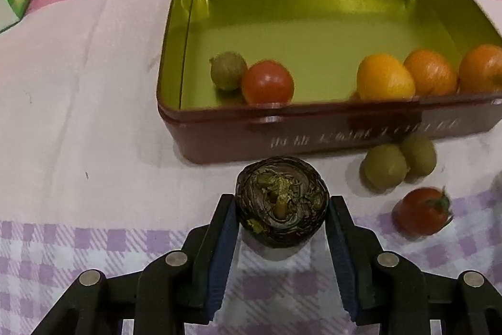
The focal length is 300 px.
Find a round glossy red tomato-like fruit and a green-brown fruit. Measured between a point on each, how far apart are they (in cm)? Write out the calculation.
Round glossy red tomato-like fruit: at (267, 81), depth ≈ 16.8 cm
Green-brown fruit: at (227, 66), depth ≈ 17.8 cm
Gap in the image plane ≈ 2.8 cm
Depth gap = 17.8 - 16.8 = 1.0 cm
Straight-line distance = √(gap in the image plane² + depth gap²) = √(2.8² + 1.0²) = 3.0 cm
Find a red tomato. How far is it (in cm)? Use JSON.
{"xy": [421, 213], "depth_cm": 13.4}
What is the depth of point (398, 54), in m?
0.221
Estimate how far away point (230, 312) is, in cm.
12.7
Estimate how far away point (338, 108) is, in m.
0.135
